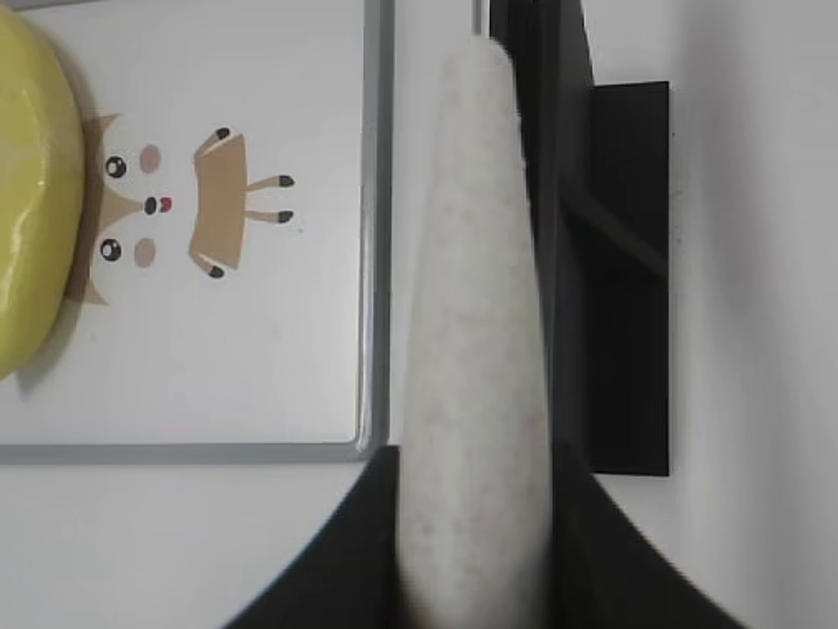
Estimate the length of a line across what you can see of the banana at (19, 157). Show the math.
Actual span ≈ 15.6 cm
Opposite edges: (14, 12), (26, 362)
Span in the image = √((26 - 14)² + (362 - 12)²) = 350 px
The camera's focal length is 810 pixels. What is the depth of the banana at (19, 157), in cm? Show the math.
Depth = focal length × actual span / span in the image = 810 × 15.6 / 350 = 36.1 cm
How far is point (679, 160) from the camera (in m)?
0.324
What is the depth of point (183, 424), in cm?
34.9
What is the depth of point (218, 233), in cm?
35.5
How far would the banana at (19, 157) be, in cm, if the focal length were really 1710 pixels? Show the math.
Depth = focal length × actual span / span in the image = 1710 × 15.6 / 350 = 76.2 cm
